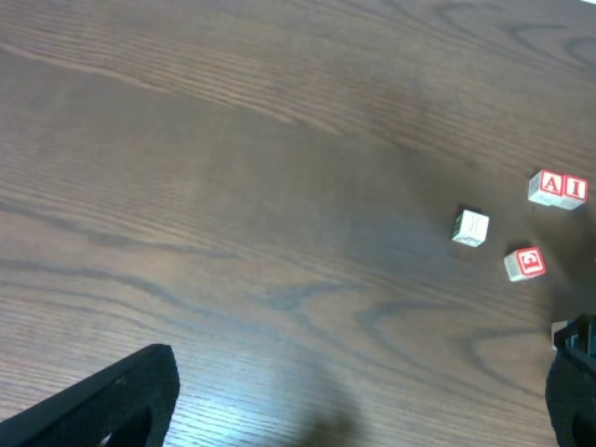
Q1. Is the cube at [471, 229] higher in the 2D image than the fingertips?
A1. yes

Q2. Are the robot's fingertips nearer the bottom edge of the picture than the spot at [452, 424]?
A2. no

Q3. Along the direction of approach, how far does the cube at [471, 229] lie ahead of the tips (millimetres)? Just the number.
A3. 334

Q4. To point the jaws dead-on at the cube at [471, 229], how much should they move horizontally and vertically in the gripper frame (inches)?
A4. right 4.9; down 5.2

